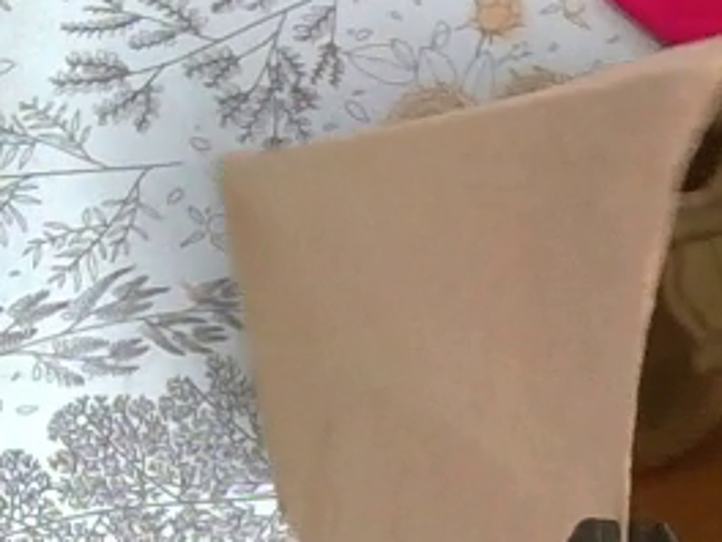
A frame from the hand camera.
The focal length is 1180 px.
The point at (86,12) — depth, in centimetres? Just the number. 45.2
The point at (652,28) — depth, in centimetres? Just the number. 46.0
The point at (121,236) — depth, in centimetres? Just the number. 44.6
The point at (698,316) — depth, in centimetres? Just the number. 39.3
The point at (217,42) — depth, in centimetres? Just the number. 45.4
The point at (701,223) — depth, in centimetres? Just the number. 39.3
